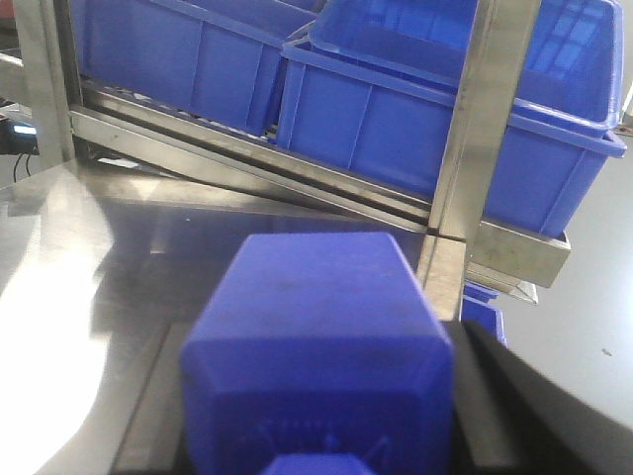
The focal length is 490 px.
camera range to the point at [482, 53] (inches)	21.7
which nearer the point at [291, 164] or the blue bin @ [485, 297]	point at [291, 164]
the steel upright post @ [475, 148] camera distance (inches)	23.6
depth of the point at [442, 31] (inches)	35.2
closest to lens, the point at [467, 58] or the point at [534, 205]	point at [467, 58]
greater camera distance (the point at [601, 98], the point at [328, 412])	point at [601, 98]
the steel upright post @ [475, 148] to the blue bin @ [485, 297] dist (inches)	27.7
